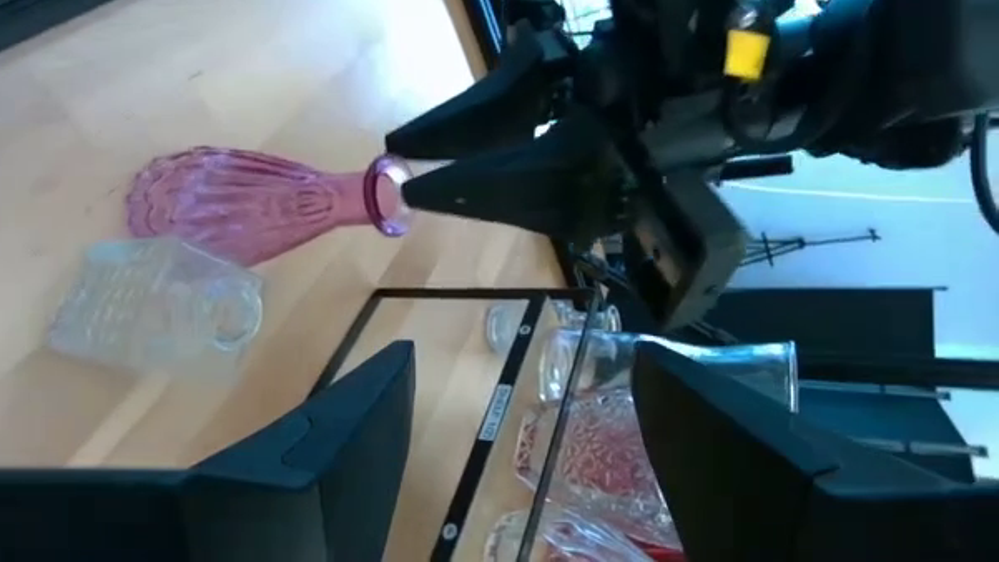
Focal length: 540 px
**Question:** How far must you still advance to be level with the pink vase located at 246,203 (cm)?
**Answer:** about 14.3 centimetres

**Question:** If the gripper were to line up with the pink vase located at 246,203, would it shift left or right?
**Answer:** left

